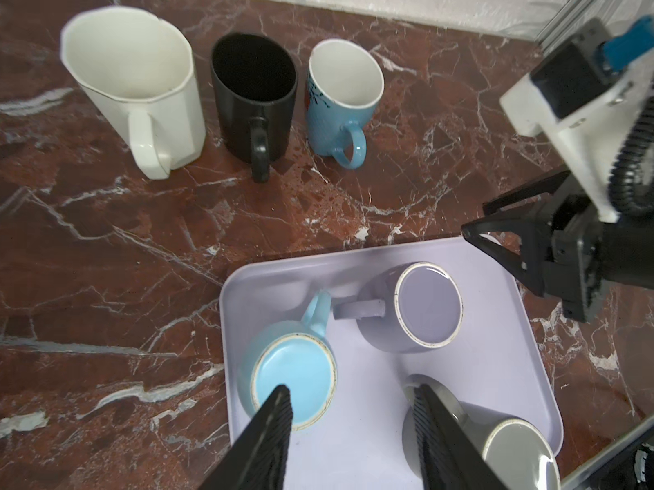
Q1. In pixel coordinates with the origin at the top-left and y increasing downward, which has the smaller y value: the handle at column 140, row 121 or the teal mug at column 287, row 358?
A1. the handle

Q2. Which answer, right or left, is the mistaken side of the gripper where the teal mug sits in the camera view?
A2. right

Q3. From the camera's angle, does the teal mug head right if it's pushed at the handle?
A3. no

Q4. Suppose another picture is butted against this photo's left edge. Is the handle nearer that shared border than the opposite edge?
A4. yes

